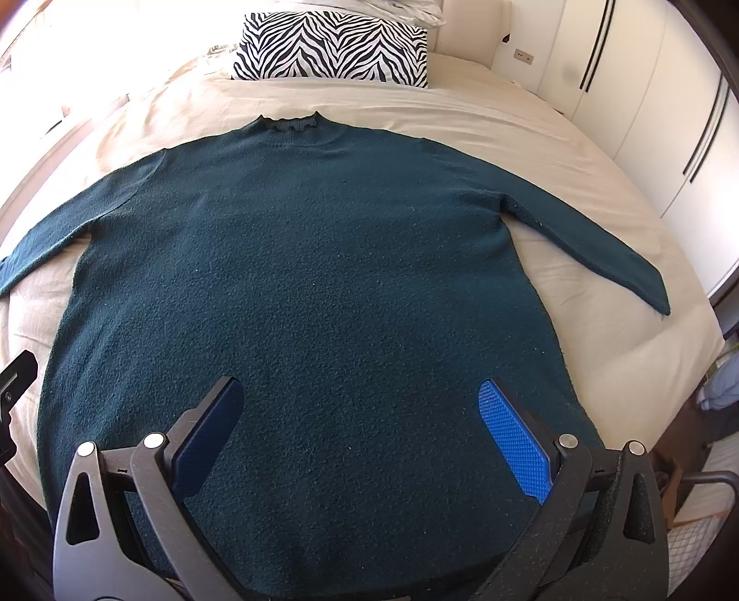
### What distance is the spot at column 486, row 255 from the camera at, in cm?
The depth is 29.0 centimetres.

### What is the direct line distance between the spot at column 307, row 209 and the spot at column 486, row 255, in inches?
The distance is about 7.9 inches.

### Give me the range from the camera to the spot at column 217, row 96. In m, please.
I'd say 0.505 metres.

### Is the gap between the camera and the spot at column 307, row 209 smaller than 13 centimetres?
nope

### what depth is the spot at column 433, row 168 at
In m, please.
Around 0.371 metres.

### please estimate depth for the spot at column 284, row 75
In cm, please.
I'd estimate 60.5 centimetres.

